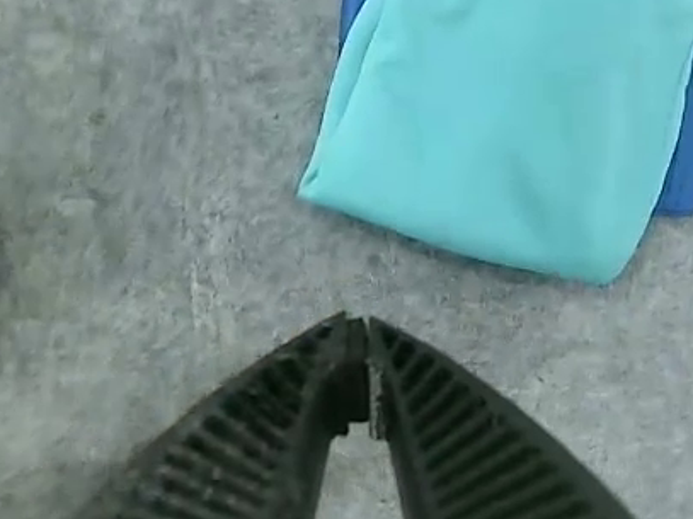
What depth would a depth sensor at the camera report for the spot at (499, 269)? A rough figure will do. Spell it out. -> Thirty-three centimetres.
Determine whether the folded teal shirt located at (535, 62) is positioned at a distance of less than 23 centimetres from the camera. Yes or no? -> No.
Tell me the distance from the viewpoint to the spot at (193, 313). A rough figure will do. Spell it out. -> Thirty centimetres.
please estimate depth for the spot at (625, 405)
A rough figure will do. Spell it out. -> Thirty-five centimetres.
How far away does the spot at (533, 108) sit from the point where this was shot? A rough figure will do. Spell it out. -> Thirty centimetres.
